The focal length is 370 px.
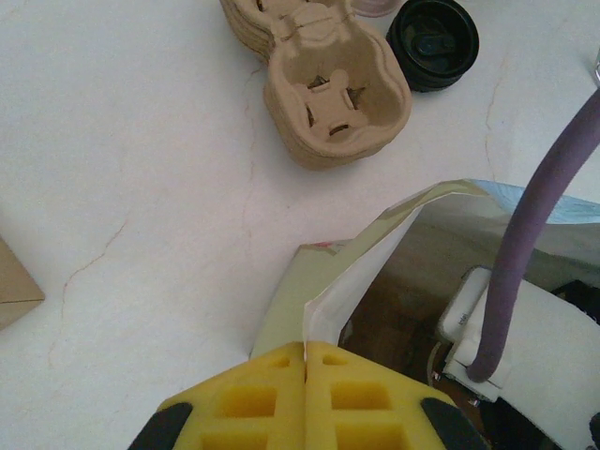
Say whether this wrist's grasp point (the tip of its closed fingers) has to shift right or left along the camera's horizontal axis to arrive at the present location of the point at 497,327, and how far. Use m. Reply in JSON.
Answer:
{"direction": "right", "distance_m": 0.059}

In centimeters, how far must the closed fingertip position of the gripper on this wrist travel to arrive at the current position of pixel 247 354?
24.8

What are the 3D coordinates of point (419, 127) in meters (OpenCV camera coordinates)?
(0.126, -0.103, 0.389)

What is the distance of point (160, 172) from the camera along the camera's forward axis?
33.3 cm

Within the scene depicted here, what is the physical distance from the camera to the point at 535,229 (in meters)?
0.086

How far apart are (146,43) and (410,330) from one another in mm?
361

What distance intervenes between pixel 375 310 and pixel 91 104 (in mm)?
313

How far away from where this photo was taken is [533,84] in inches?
16.73

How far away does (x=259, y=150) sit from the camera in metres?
0.353

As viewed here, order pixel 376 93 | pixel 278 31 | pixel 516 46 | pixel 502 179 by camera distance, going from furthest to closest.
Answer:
1. pixel 516 46
2. pixel 502 179
3. pixel 376 93
4. pixel 278 31

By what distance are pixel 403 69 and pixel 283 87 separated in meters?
0.148

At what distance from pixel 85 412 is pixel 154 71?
0.989 feet

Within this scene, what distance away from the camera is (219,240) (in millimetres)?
334

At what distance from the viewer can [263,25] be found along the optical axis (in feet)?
0.931

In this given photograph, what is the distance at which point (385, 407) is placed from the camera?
0.220 feet

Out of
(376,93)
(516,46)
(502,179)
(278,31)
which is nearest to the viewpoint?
(278,31)

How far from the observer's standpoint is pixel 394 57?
0.299m

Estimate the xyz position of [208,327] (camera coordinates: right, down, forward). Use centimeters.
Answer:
(-8.0, 9.0, 32.0)

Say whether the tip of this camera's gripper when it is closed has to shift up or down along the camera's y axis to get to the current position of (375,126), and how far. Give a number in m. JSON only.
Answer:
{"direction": "up", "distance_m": 0.113}

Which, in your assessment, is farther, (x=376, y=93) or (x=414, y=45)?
(x=414, y=45)

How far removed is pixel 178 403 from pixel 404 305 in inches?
11.09

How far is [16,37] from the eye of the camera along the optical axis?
327 millimetres

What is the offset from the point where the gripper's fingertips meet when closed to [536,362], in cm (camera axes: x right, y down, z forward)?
(9.7, 2.3, 5.8)

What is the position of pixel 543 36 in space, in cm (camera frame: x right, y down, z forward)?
(29.2, -22.6, 43.8)

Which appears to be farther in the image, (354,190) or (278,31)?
(354,190)

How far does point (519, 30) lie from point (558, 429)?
1.485 feet

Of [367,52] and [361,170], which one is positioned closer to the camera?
[367,52]
